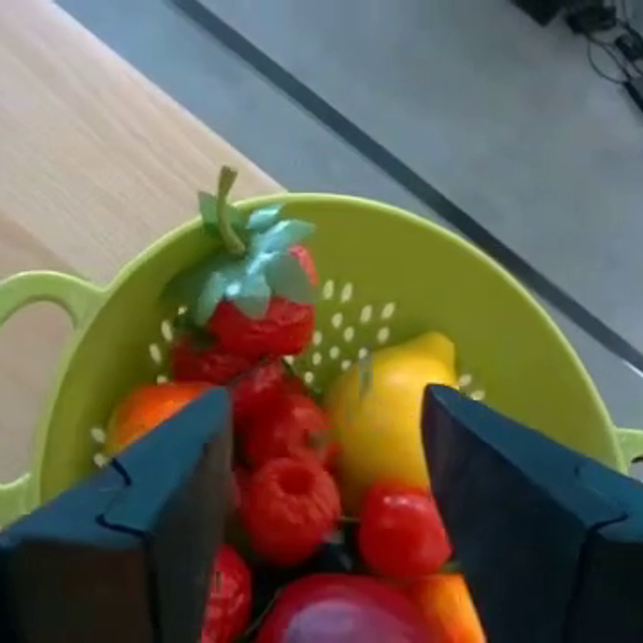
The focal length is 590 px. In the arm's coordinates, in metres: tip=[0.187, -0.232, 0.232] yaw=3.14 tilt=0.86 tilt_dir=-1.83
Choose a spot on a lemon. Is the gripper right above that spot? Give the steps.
Lemon: at (386, 402)
Going straight down, the gripper lands at: (270, 470)
Error right in the picture: about 0.035 m
Error up in the picture: about 0.022 m
Picture right, in the arm's axes = (cos(yaw), sin(yaw)) = (cos(3.14), sin(3.14)) = (-1.000, 0.002)
Picture up, in the arm's axes = (-sin(yaw), cos(yaw)) = (-0.002, -1.000)
Move = error right * picture right + error up * picture up = 0.035 * (-1.000, 0.002) + 0.022 * (-0.002, -1.000) = (-0.035, -0.022) m
Target = tip + move = (0.187, -0.232) + (-0.035, -0.022) = (0.152, -0.254) m
Distance to move = sqrt((-0.035)^2 + (-0.022)^2) = 0.041 m
Lined up (within 0.02 m)? 0.041 >= 0.02, so no
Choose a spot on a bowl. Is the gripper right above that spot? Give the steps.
Bowl: at (81, 384)
Going straight down, the gripper lands at: (270, 470)
Error right in the picture: about -0.049 m
Error up in the picture: about 0.013 m
Picture right, in the arm's axes = (cos(yaw), sin(yaw)) = (cos(3.14), sin(3.14)) = (-1.000, 0.002)
Picture up, in the arm's axes = (-sin(yaw), cos(yaw)) = (-0.002, -1.000)
Move = error right * picture right + error up * picture up = -0.049 * (-1.000, 0.002) + 0.013 * (-0.002, -1.000) = (0.049, -0.013) m
Target = tip + move = (0.187, -0.232) + (0.049, -0.013) = (0.236, -0.245) m
Distance to move = sqrt(0.049^2 + (-0.013)^2) = 0.051 m
Lined up (within 0.02 m)? 0.051 >= 0.02, so no
